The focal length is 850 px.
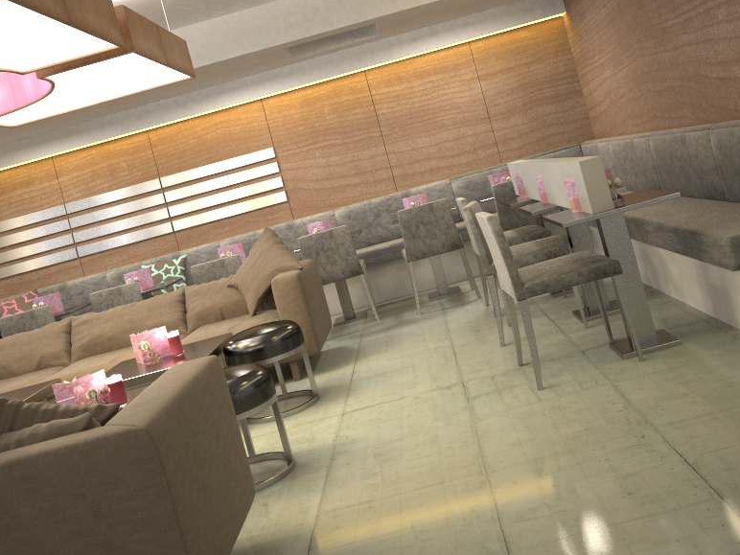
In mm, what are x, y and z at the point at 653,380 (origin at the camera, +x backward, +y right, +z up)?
(-3375, 1107, -396)

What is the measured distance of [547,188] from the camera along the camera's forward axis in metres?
4.56

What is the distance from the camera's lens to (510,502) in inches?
104

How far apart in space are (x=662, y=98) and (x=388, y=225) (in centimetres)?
281

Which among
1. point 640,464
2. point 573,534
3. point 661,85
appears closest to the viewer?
point 573,534

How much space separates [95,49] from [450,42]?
4168 mm

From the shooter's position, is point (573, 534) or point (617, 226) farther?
point (617, 226)

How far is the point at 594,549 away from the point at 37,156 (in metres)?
6.52

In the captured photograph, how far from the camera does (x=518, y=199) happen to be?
5.49 metres

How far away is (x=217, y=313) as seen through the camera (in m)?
5.51

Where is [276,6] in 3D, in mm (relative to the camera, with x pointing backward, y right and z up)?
(-6124, -697, 2012)

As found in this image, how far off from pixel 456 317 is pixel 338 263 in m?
1.01

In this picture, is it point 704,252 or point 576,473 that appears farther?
point 704,252

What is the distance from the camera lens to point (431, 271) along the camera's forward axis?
7.17 m

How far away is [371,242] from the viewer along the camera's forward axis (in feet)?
24.4

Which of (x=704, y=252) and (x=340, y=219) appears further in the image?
(x=340, y=219)

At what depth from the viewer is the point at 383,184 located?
755cm

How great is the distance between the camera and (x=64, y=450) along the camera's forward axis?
2.12 m

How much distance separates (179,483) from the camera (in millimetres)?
2189

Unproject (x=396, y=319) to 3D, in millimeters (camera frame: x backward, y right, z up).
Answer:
(-6228, 192, -300)

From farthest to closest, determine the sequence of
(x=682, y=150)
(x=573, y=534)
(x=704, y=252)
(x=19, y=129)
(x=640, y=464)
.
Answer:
(x=19, y=129), (x=682, y=150), (x=704, y=252), (x=640, y=464), (x=573, y=534)

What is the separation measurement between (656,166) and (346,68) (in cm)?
303

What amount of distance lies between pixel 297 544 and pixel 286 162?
5150mm
